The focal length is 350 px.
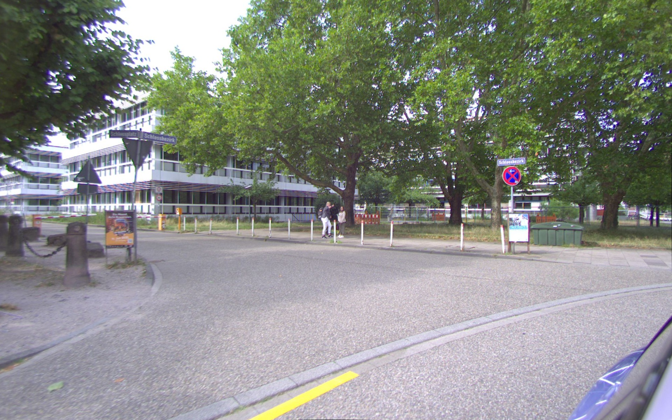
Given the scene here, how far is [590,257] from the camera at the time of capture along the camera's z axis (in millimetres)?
10040

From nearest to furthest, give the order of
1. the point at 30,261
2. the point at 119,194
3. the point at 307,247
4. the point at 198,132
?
the point at 30,261 < the point at 307,247 < the point at 198,132 < the point at 119,194

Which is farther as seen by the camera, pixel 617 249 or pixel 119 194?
pixel 119 194

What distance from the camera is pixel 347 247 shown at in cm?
1310

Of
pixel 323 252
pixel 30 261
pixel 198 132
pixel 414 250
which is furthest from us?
pixel 198 132

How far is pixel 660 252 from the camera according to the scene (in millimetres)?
10683

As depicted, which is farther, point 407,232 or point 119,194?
point 119,194

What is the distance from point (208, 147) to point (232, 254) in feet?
42.9

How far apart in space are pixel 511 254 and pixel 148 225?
25382 mm

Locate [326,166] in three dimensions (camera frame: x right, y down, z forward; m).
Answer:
(-0.51, -3.55, 32.80)

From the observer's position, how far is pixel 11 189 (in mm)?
61929

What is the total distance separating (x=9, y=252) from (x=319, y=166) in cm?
2732

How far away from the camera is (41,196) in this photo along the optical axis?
65.7 meters

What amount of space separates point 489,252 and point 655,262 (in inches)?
156

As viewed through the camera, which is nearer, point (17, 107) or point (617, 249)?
point (17, 107)

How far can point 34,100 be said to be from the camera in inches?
272

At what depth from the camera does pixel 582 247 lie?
12.2 meters

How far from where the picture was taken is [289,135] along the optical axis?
21.3 m

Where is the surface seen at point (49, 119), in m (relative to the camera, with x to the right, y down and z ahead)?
(-5.95, -1.76, 7.34)

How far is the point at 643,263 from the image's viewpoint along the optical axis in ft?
29.6

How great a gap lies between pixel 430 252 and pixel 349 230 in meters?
9.40

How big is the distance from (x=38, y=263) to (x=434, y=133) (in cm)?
2043

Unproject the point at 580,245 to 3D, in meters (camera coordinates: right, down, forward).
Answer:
(9.14, 1.38, 12.77)
